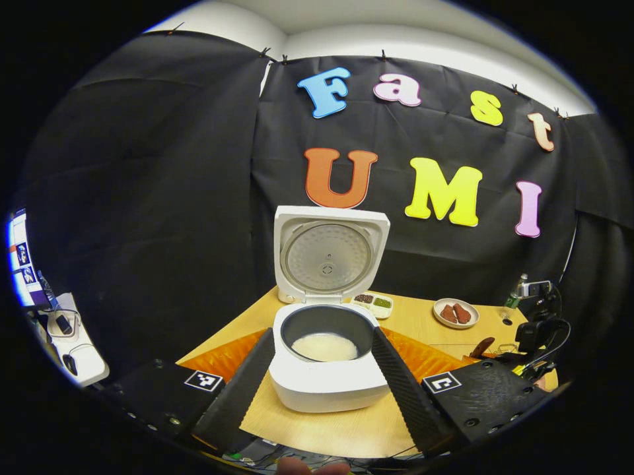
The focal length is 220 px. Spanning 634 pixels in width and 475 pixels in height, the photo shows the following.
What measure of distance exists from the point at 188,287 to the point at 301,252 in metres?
0.57

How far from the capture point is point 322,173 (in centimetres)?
85.0

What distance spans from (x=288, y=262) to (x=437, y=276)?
696mm

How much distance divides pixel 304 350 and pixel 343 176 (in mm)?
732

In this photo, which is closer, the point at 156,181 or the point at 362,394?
the point at 362,394

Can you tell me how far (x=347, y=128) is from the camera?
31.03 inches

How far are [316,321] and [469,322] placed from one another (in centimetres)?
54.3

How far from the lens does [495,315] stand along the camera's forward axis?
55.0cm

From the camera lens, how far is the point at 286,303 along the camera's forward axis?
658mm

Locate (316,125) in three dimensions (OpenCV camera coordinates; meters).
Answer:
(-0.010, -0.561, 0.806)

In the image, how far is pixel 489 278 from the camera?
682mm

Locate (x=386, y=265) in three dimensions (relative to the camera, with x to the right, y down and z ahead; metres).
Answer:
(0.292, 0.134, 0.845)

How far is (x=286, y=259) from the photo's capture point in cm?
40.4

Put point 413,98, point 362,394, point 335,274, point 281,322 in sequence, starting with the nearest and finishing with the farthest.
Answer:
point 362,394 → point 281,322 → point 335,274 → point 413,98

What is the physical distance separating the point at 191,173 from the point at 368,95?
2.659 feet

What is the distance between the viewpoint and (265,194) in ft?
2.92

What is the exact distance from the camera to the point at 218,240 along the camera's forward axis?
778 millimetres

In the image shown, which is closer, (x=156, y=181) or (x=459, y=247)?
(x=156, y=181)

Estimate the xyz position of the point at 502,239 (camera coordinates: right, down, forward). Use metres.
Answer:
(0.790, 0.003, 0.642)

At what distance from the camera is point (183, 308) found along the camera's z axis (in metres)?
0.66

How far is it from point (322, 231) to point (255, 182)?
63.6 cm

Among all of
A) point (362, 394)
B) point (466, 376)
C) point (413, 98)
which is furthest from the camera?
point (413, 98)

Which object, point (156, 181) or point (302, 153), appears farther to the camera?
point (302, 153)
